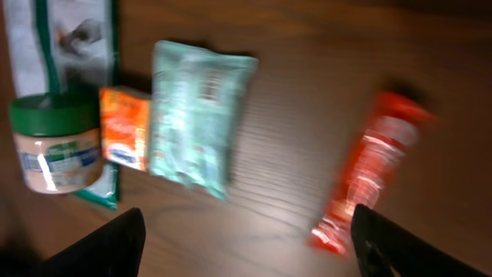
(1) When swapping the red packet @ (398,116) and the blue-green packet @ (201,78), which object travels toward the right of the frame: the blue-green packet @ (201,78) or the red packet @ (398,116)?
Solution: the blue-green packet
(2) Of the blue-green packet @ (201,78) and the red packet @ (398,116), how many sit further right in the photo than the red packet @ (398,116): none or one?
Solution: none
